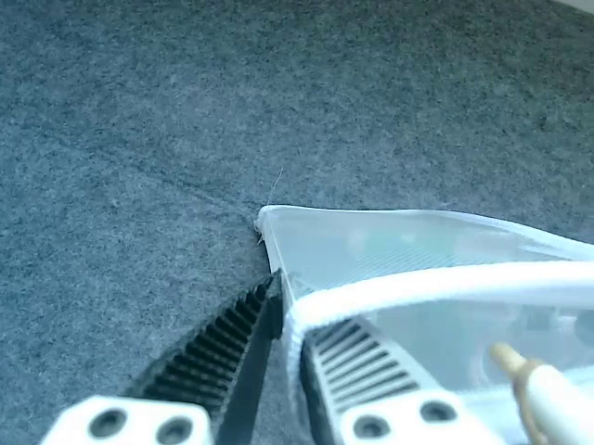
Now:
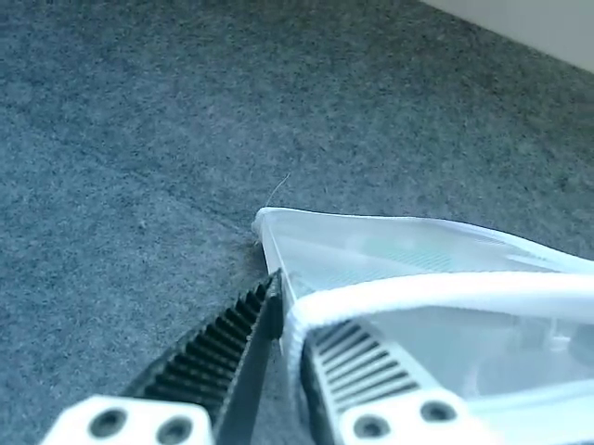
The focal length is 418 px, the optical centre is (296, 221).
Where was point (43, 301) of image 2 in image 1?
[21, 290]
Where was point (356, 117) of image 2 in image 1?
[325, 73]
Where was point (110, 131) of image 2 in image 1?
[71, 110]
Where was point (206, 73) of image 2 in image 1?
[164, 40]
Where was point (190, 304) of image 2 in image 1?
[171, 279]
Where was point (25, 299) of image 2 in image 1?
[3, 290]
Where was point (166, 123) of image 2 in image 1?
[128, 97]
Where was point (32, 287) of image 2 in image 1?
[9, 277]
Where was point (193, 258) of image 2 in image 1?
[170, 233]
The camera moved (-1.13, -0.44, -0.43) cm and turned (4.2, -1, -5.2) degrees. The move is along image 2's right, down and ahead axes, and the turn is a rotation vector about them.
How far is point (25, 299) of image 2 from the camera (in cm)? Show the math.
In image 1: (3, 290)
Lens distortion: small
Corrected for the turn = (3, 290) rotated by (-4.2, 1, 5.2) degrees = (4, 294)
Parallax in x = 4 - 25 = -21 px
Pixels from centre = 4 - 296 = -292 px
Depth = (focal length × move right - pixels from centre × move ahead) / parallax = (418 × (-1.13) - (-292) × (-0.43)) / (-21) = (-472.34 - 125.56) / (-21) = -597.9 / (-21) = 28.5 cm
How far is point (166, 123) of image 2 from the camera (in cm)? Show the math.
In image 1: (128, 97)
Lens distortion: small
Corrected for the turn = (128, 97) rotated by (-4.2, 1, 5.2) degrees = (150, 116)
Parallax in x = 150 - 166 = -16 px
Pixels from centre = 150 - 296 = -146 px
Depth = (focal length × move right - pixels from centre × move ahead) / parallax = (418 × (-1.13) - (-146) × (-0.43)) / (-16) = (-472.34 - 62.78) / (-16) = -535.12 / (-16) = 33.4 cm
